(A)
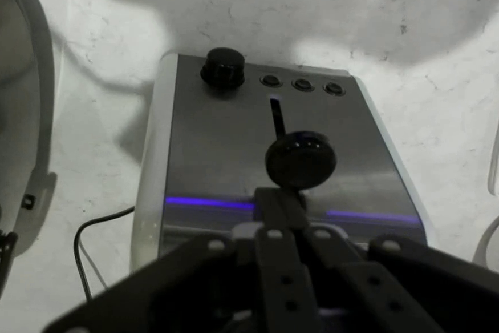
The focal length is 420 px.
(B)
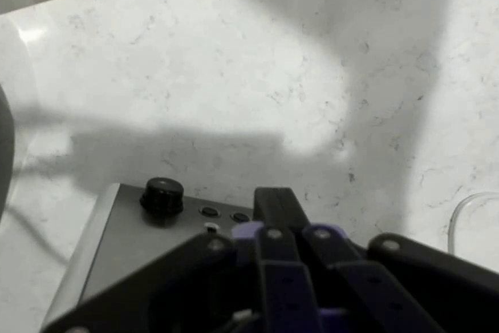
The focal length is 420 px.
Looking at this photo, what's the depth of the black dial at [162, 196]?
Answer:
27.2 cm
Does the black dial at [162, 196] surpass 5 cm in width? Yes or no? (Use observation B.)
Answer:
no
